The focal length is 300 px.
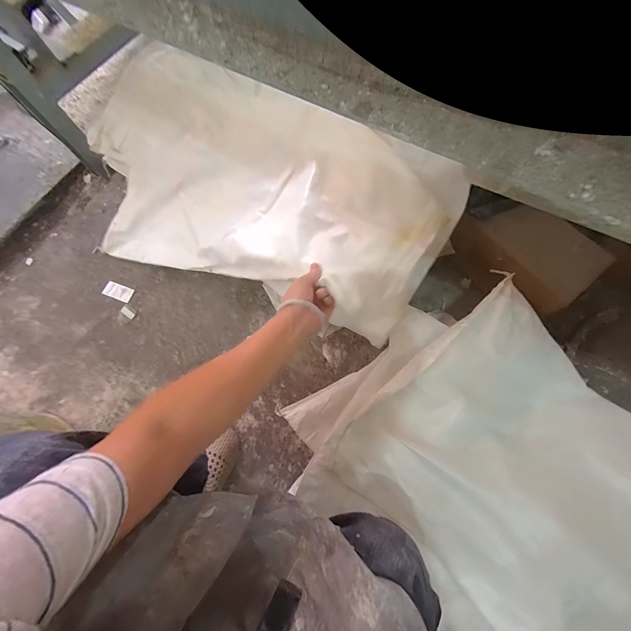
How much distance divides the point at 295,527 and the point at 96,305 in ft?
2.432

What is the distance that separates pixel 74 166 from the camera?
3.563 feet

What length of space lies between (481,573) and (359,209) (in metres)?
0.616

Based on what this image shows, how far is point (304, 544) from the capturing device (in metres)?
0.362

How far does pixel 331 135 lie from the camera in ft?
2.012

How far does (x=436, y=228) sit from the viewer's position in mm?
514

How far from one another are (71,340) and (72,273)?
0.685ft

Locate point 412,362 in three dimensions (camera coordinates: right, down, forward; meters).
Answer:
(0.156, 0.075, 0.489)

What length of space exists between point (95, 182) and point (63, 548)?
124.0 centimetres

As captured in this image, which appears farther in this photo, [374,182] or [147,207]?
[147,207]

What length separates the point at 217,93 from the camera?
74.8 centimetres

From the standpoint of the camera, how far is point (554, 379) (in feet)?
1.679

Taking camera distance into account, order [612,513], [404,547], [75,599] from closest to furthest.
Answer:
[75,599] < [404,547] < [612,513]

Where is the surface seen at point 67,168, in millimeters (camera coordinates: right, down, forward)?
(-890, -526, 1089)

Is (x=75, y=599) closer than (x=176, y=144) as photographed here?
Yes

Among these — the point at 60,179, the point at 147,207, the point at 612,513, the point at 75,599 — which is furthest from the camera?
the point at 60,179

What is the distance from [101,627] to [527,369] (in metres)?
0.609

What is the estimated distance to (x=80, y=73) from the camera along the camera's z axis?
29.60 inches

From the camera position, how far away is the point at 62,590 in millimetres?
181

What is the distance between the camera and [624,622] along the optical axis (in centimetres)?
41.2

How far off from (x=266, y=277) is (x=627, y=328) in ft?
2.615

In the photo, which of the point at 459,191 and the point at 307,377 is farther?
the point at 307,377

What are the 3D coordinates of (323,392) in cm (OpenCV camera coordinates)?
(1.6, 15.4, 60.5)
